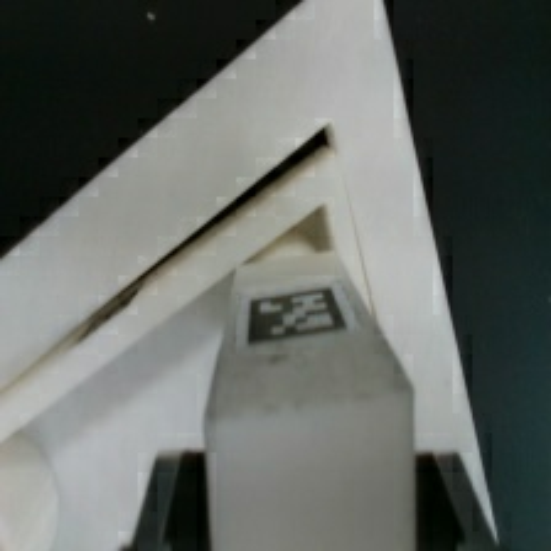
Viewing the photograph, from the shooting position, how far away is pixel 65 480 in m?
0.151

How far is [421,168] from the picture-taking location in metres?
0.139

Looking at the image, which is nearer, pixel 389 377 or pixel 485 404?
pixel 389 377

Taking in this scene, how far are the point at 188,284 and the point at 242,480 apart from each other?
0.055 meters

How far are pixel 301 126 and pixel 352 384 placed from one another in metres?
0.055

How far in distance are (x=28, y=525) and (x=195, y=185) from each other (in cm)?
9.2

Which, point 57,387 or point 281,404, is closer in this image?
point 281,404

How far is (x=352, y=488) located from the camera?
0.067 meters

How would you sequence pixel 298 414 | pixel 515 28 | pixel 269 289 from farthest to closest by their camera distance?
pixel 515 28 → pixel 269 289 → pixel 298 414

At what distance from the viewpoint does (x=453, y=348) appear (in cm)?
11.8

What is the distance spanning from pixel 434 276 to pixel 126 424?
114mm

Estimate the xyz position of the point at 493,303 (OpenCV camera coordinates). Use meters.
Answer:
(0.079, 0.007, 0.145)

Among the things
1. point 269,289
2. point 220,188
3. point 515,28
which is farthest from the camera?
point 515,28

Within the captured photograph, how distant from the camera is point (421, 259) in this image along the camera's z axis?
114 mm

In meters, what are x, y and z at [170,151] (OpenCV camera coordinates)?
(-0.031, -0.019, 0.111)

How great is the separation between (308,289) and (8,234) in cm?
12.0

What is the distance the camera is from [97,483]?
152 mm

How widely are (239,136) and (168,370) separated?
0.208 ft

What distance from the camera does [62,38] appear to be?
0.134 metres

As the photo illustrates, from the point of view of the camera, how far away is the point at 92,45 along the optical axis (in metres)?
0.134

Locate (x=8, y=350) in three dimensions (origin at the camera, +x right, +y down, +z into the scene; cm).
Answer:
(-8.3, 1.4, 11.9)

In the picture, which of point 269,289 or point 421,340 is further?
point 421,340

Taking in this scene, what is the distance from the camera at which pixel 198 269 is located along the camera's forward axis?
0.114 m
